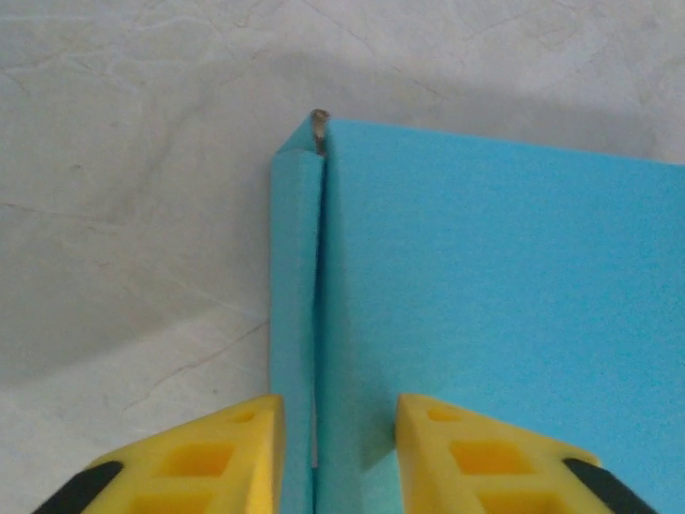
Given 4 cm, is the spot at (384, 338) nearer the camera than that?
Nope.
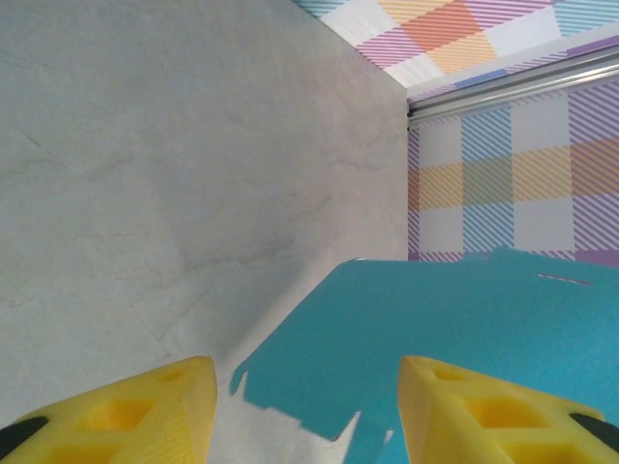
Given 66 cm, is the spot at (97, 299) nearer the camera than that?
Yep.
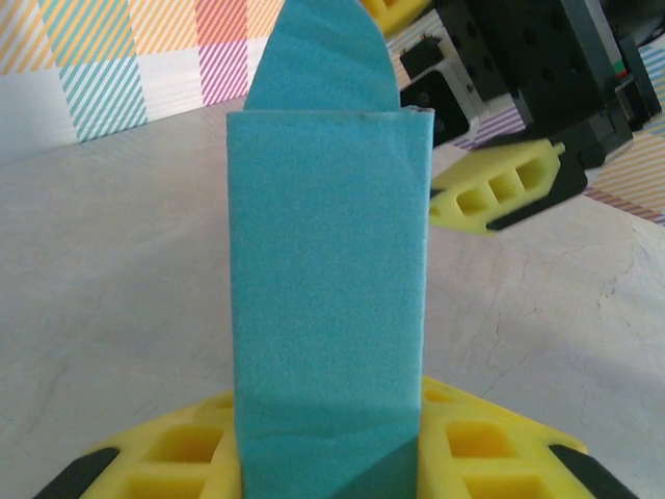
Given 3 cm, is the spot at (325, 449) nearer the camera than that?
Nope.
